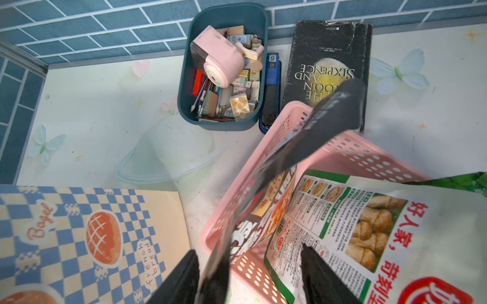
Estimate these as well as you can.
**Question:** How far to go forward till I'm level with the pink basket at (355, 149)? Measure in cm.
**Answer:** 18.2

**Question:** How far to go forward till I'm level with the white-and-green packet at (369, 223)? Measure in cm.
**Answer:** 6.4

**Question:** How far to go forward till I'm level with the blue stapler at (271, 91)? Measure in cm.
**Answer:** 27.4

**Question:** How far to go forward till I'm level with the black book at (329, 65)? Measure in cm.
**Answer:** 31.8

**Question:** Which way, and how far, should the hand shift sideways to be centered on the pink basket at (355, 149)? Measure in cm.
**Answer:** right 16.9

**Question:** For the fingers to point straight at the blue stapler at (271, 91), how much horizontal and vertical travel is needed? Measure in cm.
**Answer:** right 4.5 / up 4.8

**Question:** What's the left-right separation from the fingertips to the white-and-green packet at (369, 223)? Measure in cm.
**Answer:** right 12.2

